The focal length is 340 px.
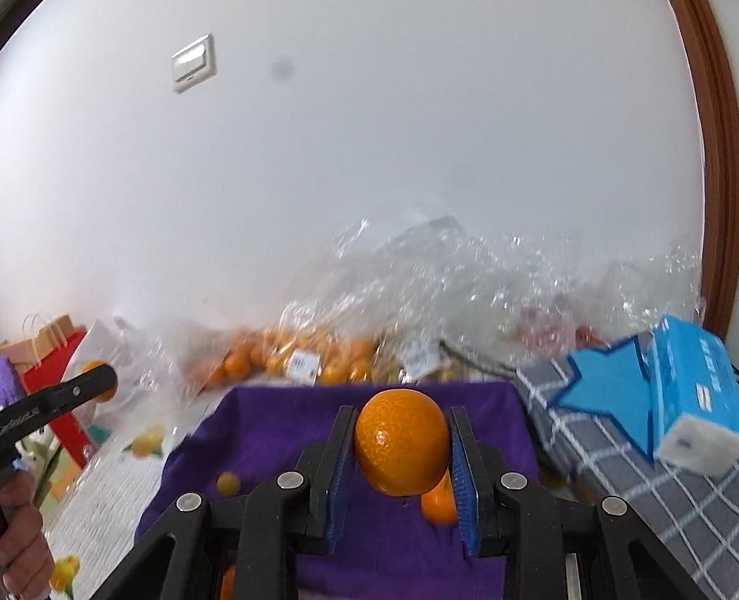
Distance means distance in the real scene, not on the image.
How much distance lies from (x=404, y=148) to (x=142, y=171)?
1.590ft

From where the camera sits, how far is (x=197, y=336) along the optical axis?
435 mm

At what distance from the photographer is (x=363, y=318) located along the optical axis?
1.498 ft

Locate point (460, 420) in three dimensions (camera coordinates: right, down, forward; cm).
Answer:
(2.9, 3.8, 10.1)

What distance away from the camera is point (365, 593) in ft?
0.52

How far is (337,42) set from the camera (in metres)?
0.37

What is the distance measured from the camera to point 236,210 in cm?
49.6

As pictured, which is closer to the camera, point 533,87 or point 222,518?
point 222,518

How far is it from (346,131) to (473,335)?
12.40 inches

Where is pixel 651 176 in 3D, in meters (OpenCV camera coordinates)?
(0.397, -0.193, 0.339)

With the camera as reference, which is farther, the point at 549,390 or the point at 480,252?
the point at 480,252

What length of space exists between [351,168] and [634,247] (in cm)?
42.4

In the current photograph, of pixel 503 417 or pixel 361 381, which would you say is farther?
pixel 361 381

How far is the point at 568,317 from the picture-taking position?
1.197ft

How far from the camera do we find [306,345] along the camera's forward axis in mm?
461

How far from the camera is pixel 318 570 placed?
16.7 centimetres

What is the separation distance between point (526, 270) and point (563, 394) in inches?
7.42
